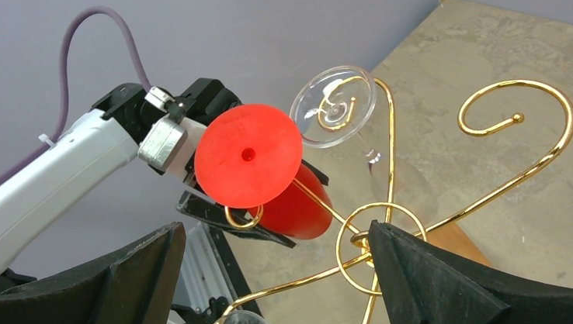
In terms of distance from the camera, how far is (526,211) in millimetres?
448

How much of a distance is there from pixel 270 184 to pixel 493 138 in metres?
0.45

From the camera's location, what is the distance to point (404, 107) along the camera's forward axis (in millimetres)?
634

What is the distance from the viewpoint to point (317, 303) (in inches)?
21.50

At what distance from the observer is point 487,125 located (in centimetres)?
53.1

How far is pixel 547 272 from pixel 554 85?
0.922 ft

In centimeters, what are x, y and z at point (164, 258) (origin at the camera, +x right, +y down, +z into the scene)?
(-4.3, 3.4, 11.7)

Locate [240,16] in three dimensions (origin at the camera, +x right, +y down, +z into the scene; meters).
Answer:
(-0.080, -0.250, 0.572)

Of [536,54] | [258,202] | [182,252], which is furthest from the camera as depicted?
[536,54]

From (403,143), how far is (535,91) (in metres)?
0.21

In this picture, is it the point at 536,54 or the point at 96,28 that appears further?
the point at 536,54

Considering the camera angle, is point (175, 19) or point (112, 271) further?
point (175, 19)

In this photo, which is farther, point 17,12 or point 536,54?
point 536,54

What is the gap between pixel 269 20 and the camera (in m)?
0.60

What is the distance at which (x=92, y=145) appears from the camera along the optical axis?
33.1cm

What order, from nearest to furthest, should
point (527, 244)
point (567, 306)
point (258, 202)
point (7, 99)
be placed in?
point (567, 306) → point (258, 202) → point (527, 244) → point (7, 99)

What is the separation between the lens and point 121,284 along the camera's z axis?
0.09 meters

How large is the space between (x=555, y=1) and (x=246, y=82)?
0.53 m

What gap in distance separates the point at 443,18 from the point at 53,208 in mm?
741

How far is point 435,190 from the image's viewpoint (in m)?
0.53

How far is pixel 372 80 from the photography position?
0.23 metres

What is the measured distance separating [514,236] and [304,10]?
49.2 cm

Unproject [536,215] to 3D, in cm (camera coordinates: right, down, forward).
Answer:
(32.5, 7.0, 44.0)
